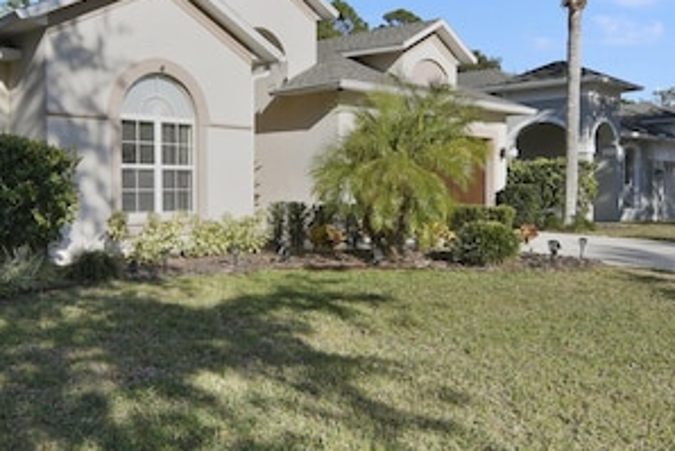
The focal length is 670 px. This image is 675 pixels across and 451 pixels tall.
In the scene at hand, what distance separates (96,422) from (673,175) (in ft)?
102

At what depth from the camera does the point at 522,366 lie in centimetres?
639

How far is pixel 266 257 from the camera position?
13174 millimetres

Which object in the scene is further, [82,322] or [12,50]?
[12,50]

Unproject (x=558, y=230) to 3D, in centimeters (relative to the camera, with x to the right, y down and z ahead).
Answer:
(666, 10, 2119)

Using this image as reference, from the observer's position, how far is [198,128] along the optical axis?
13.1 metres

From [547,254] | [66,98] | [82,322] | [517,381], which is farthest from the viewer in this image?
[547,254]

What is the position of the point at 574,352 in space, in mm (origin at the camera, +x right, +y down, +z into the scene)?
(2297, 1236, 6882)

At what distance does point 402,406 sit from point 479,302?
167 inches

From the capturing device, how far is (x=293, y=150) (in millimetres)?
15949

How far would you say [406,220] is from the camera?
1208 centimetres

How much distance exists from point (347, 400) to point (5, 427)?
2489mm

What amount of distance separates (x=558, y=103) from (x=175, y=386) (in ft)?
72.5

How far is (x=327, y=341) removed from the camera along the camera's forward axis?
7080 mm

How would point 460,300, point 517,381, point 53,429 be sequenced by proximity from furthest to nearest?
1. point 460,300
2. point 517,381
3. point 53,429

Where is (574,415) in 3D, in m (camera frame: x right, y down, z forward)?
(1.72, 1.39, 5.16)

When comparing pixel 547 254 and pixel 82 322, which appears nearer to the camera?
pixel 82 322

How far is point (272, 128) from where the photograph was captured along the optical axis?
16.4 meters

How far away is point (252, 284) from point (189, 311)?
2.14 m

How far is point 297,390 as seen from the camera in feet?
18.0

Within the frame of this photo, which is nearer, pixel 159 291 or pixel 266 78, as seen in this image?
pixel 159 291

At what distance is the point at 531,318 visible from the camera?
8351 millimetres

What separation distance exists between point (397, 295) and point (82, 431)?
226 inches
